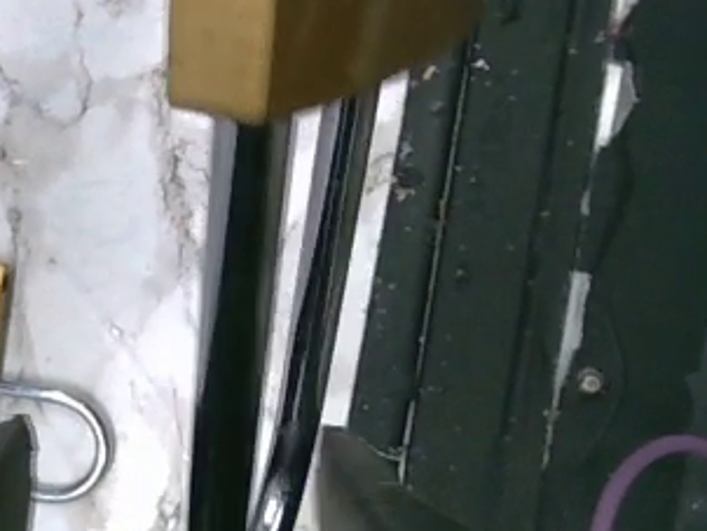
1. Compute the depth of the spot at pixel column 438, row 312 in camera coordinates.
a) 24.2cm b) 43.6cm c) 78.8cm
b
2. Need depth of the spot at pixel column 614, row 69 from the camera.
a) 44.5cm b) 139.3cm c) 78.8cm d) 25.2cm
a
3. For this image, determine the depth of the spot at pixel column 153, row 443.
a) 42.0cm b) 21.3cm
a
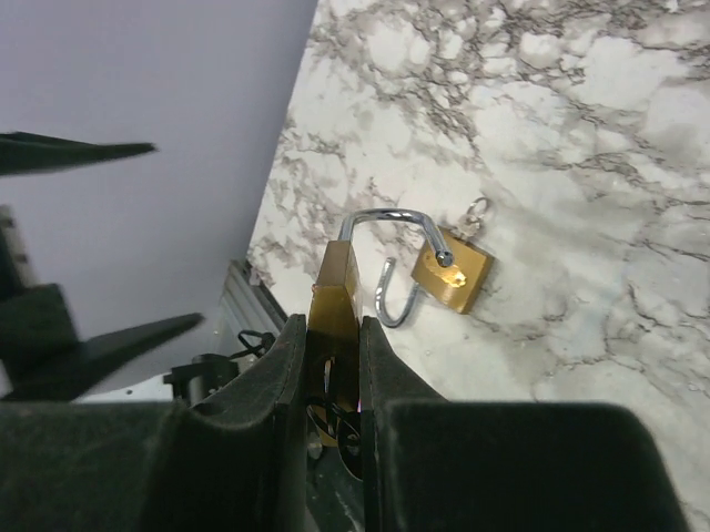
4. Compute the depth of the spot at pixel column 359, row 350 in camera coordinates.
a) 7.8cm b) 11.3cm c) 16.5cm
b
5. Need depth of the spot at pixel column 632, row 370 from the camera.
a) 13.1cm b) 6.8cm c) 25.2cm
c
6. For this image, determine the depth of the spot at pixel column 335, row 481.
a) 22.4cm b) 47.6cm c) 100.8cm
b
